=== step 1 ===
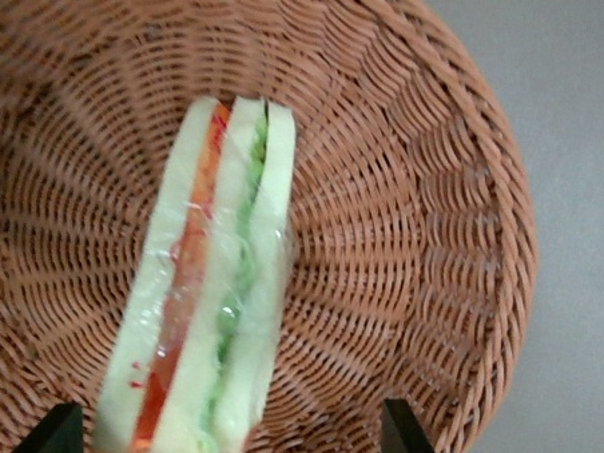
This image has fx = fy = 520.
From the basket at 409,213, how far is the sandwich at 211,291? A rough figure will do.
12 centimetres or so.

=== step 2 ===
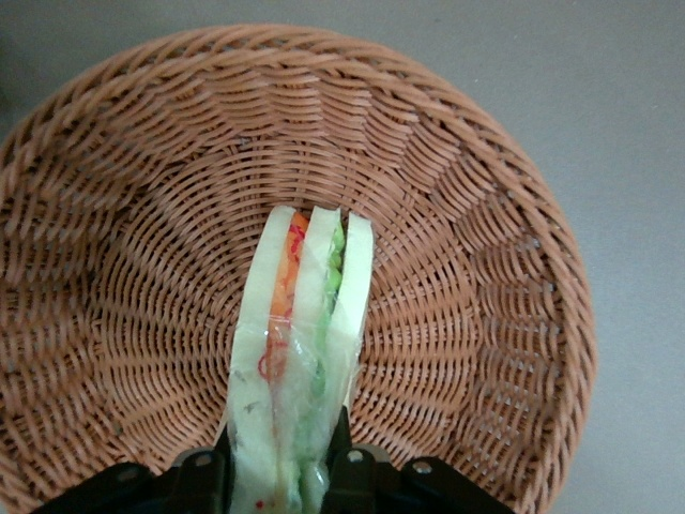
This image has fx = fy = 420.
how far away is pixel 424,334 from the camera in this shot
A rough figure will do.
It's about 22 centimetres away.

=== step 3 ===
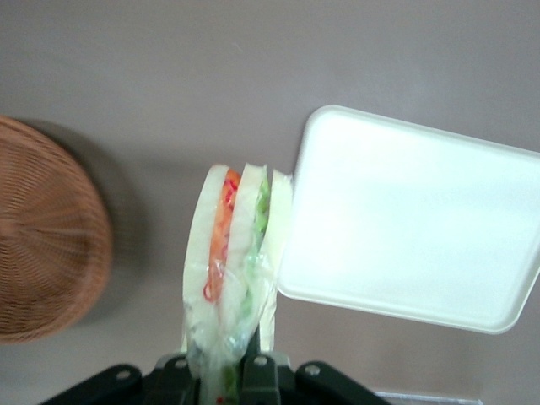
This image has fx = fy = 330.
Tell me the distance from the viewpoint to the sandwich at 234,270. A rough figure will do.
It's roughly 15 centimetres from the lens.

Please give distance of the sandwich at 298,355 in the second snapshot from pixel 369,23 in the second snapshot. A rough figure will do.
About 17 centimetres apart.

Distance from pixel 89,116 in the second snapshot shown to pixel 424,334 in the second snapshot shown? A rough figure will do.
Somewhere around 19 centimetres.

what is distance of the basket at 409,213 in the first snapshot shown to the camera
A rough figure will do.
Maybe 25 centimetres.

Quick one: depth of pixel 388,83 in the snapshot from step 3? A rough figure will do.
Approximately 40 centimetres.

